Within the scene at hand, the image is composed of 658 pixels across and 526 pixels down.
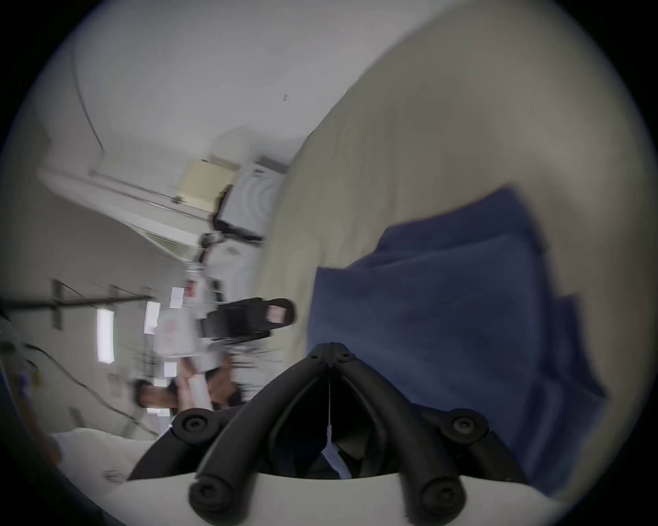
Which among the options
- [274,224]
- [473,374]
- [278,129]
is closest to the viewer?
[473,374]

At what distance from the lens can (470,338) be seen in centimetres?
9.8

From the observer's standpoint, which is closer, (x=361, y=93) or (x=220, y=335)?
(x=220, y=335)

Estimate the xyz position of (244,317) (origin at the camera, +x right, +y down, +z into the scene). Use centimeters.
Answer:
(-10.4, 6.7, 21.9)

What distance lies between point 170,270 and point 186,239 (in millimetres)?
2573

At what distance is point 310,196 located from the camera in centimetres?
50.7

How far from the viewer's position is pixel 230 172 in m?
1.455

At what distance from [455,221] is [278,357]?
0.422 metres

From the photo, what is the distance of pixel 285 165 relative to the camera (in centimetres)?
152.4

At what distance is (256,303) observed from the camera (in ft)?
0.750

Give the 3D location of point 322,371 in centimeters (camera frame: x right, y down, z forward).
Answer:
(-0.3, 4.9, 8.0)

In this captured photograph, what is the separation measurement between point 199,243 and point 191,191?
566mm

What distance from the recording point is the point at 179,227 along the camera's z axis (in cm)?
172.5

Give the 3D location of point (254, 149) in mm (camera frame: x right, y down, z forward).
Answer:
(-614, -934, 1354)

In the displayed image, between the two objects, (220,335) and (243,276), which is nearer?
(220,335)

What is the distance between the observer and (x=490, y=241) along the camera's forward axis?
3.91 inches

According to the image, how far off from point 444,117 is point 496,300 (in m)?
0.200

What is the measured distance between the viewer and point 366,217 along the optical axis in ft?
0.790

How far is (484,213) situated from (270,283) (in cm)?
65.2

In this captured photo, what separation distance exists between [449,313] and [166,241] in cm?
466.0

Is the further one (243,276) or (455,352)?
(243,276)

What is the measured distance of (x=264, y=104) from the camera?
91.5cm

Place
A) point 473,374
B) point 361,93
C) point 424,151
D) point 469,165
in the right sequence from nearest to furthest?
point 473,374, point 469,165, point 424,151, point 361,93
